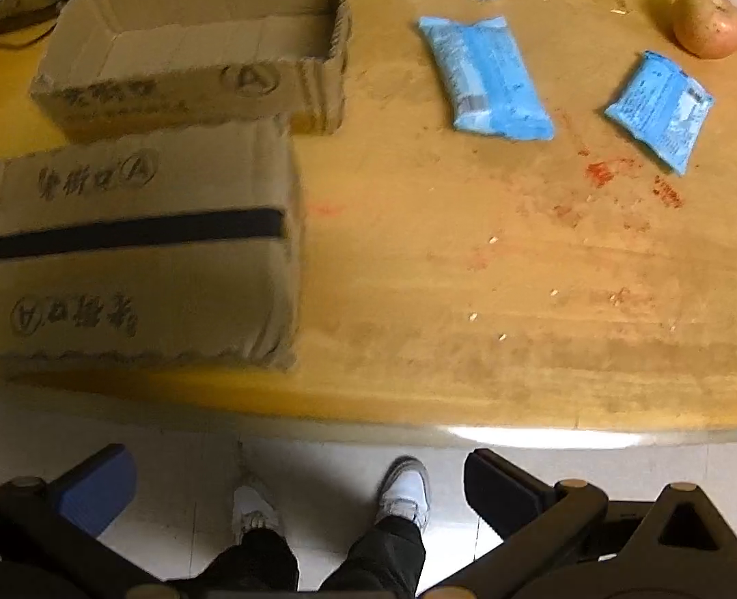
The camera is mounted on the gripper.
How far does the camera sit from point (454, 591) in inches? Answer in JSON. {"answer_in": 2.3}
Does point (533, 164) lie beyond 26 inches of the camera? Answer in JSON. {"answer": false}
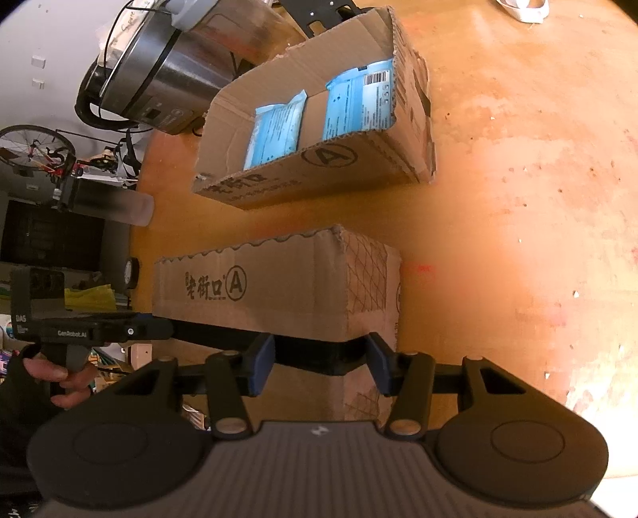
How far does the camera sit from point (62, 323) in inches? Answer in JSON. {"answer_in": 8.2}
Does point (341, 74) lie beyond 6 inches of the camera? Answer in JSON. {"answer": true}
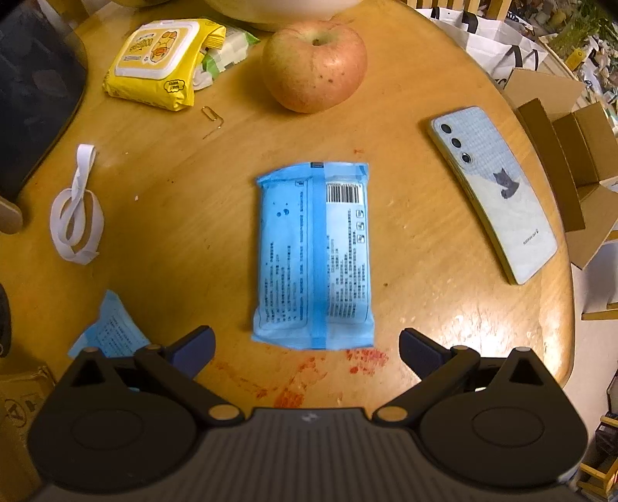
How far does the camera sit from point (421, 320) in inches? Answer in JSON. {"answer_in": 7.6}
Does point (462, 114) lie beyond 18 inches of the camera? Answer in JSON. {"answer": false}
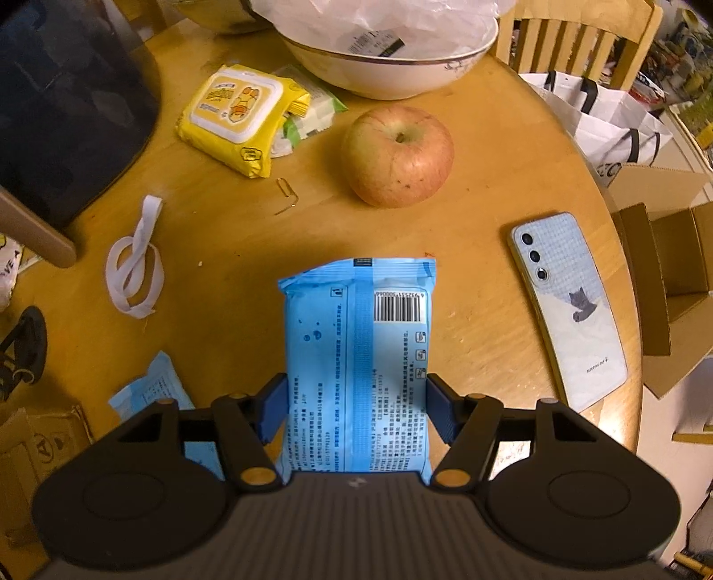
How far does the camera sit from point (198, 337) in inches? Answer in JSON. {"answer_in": 9.4}
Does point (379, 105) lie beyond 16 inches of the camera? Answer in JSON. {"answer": false}
